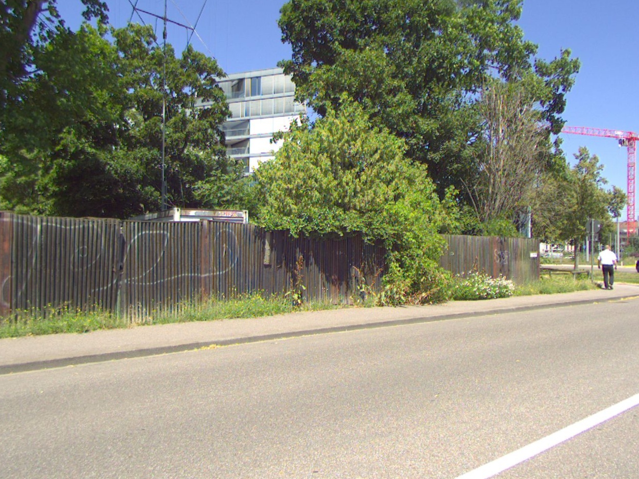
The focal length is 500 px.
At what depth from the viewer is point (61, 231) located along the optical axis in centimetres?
882

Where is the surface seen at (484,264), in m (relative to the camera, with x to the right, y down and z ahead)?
(5.83, 0.87, 18.71)

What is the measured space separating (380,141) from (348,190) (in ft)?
8.46

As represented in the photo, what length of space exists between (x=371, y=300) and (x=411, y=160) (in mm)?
6475

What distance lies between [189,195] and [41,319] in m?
26.2

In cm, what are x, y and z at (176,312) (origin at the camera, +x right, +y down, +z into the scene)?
(-300, 146, 1025)

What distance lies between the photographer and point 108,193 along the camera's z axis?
29.2 meters

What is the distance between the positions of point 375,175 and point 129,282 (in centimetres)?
1082

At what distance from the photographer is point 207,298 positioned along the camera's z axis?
427 inches

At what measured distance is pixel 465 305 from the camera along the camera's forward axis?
13.7m

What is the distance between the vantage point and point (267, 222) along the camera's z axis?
39.0 feet

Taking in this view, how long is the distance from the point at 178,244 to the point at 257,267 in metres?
2.16

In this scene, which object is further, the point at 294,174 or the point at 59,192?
the point at 59,192

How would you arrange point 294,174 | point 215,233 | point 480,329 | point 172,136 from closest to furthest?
1. point 480,329
2. point 215,233
3. point 294,174
4. point 172,136

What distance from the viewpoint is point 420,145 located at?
21910 mm

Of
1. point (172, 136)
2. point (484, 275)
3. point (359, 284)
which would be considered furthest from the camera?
point (172, 136)

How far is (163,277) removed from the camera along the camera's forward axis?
1024cm

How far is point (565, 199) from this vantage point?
37862mm

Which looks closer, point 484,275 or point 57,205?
point 484,275

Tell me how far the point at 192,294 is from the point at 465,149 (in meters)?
14.2

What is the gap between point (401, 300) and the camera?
14104 mm

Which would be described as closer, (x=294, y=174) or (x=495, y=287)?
(x=495, y=287)

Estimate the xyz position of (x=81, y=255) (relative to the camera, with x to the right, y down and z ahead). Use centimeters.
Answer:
(-444, 29, 899)
